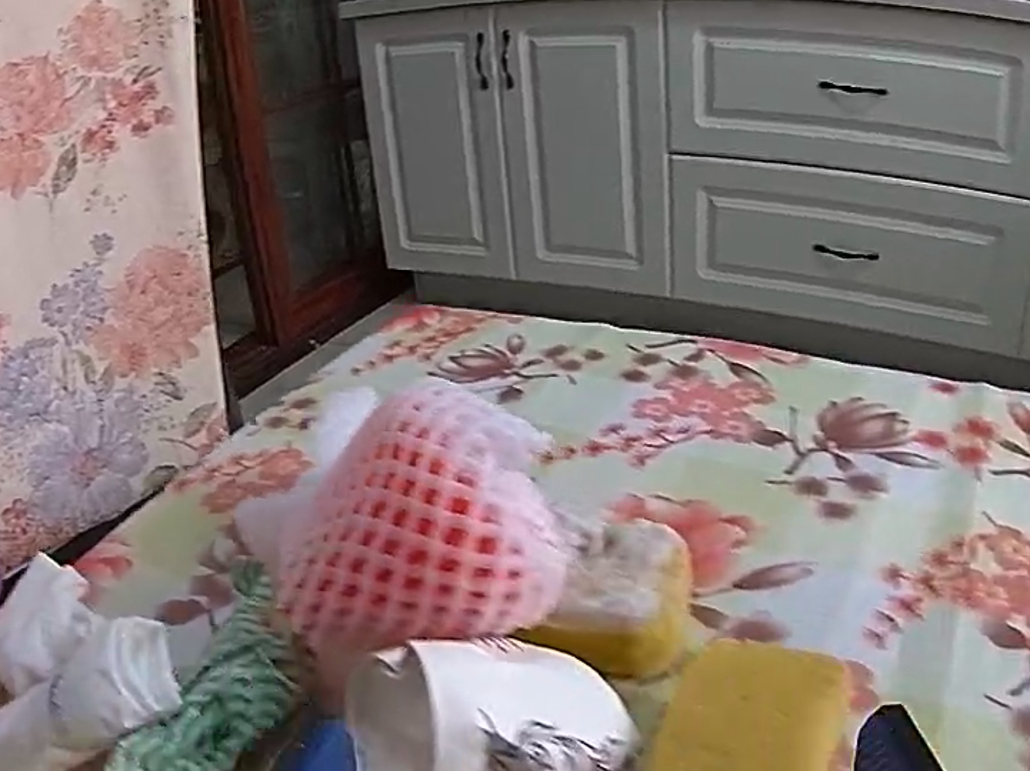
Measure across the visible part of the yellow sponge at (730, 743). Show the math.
Real size ≈ 4.8 cm
Edge pixels: (662, 725), (828, 769)
Size in pixels = √((828 - 662)² + (769 - 725)²) = 172 px
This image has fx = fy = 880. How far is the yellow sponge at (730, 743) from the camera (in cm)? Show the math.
Depth = focal length × real size / size in pixels = 880 × 4.8 / 172 = 24.6 cm
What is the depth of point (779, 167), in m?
1.58
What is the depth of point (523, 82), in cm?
169.0
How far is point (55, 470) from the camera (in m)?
0.63
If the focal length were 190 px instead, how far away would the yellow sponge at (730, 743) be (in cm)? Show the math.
Depth = focal length × real size / size in pixels = 190 × 4.8 / 172 = 5.3 cm
